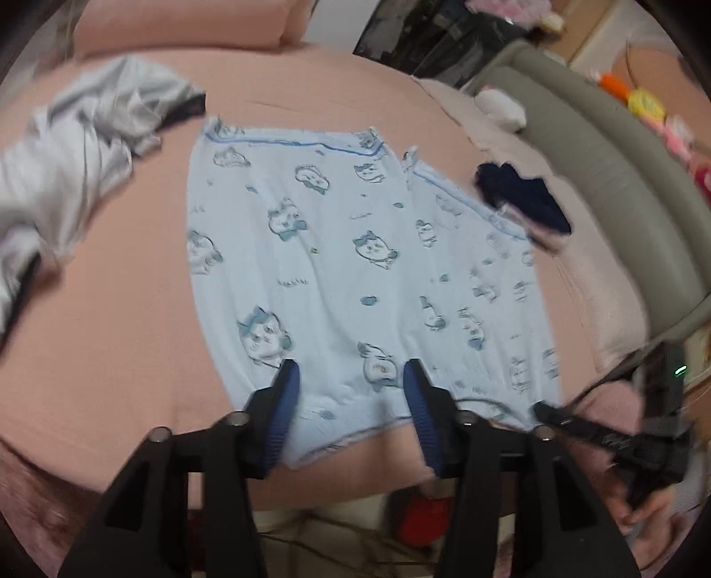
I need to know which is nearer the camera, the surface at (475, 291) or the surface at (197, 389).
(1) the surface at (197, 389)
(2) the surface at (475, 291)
1
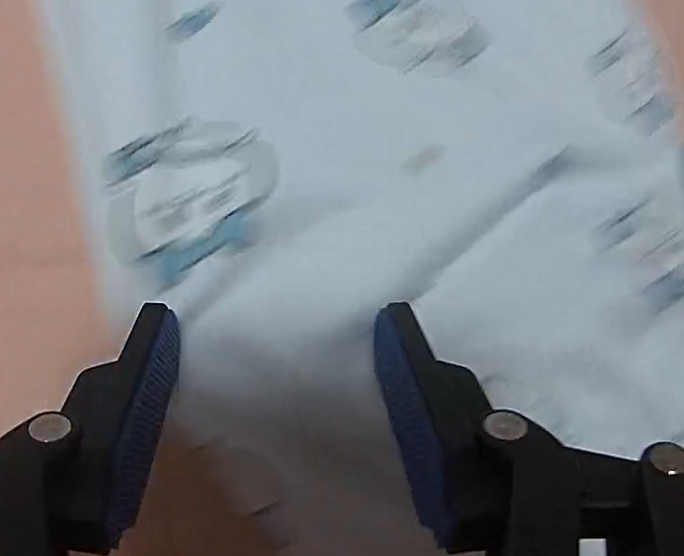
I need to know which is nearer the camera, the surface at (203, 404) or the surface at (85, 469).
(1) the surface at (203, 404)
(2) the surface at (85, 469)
2
